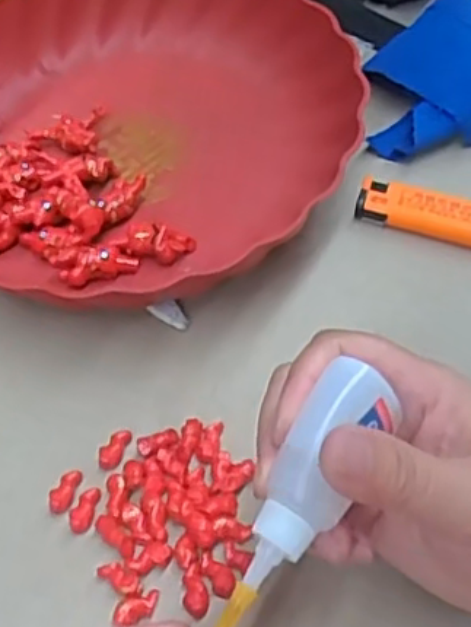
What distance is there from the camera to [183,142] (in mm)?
461

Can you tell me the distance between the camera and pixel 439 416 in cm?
27.8

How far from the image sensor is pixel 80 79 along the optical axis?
488 mm

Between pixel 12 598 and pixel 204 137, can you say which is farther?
pixel 204 137

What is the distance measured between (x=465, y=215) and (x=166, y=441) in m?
0.18

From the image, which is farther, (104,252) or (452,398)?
(104,252)

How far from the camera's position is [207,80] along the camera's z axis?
0.48 m

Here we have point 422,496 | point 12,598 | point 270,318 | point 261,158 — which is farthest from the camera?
point 261,158

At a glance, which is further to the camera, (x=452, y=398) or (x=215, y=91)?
(x=215, y=91)

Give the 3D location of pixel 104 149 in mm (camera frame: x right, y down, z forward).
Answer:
(-75, -94, 457)

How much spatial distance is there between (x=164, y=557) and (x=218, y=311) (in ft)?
0.39

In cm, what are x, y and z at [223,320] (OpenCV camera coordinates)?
(-0.6, 0.2, 39.2)

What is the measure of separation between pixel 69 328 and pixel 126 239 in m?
0.05

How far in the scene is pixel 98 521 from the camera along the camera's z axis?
331 mm

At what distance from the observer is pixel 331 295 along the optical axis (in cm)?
40.4

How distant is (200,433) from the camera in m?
0.35

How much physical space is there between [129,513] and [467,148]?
0.27 metres

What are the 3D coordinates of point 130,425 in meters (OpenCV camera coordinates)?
(-0.046, 0.048, 0.363)

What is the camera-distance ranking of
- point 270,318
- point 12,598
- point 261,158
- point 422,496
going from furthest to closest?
point 261,158
point 270,318
point 12,598
point 422,496

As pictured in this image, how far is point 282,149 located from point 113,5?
14.8 cm

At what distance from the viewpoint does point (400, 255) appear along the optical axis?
417 millimetres

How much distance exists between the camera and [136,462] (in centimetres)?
34.7

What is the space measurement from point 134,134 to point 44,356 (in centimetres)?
15.0
